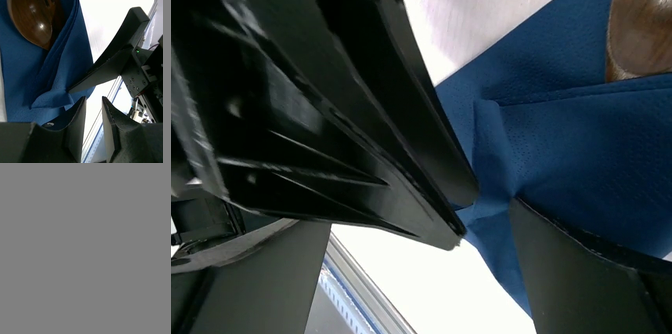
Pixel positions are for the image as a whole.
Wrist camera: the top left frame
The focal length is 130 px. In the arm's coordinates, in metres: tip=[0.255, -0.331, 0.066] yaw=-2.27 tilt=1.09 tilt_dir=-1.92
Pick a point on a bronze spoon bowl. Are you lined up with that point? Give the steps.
Bronze spoon bowl: pixel (29, 23)
Where the gripper would land if it went straight down: (54, 87)
Gap right in the picture ~ -0.020 m
Gap up in the picture ~ 0.078 m
Picture right, in the arm's axes = (cos(yaw), sin(yaw)) = (cos(-2.27), sin(-2.27)) = (-0.644, -0.765)
Picture up, in the arm's axes = (-sin(yaw), cos(yaw)) = (0.765, -0.644)
Move = gap right * picture right + gap up * picture up = -0.020 * (-0.644, -0.765) + 0.078 * (0.765, -0.644) = (0.073, -0.035) m
Goal = tip + move = (0.255, -0.331) + (0.073, -0.035) = (0.328, -0.366) m
Length of the move = sqrt(0.073**2 + (-0.035)**2) = 0.081 m
Lined up (within 0.02 m)? 0.081 >= 0.02, so no
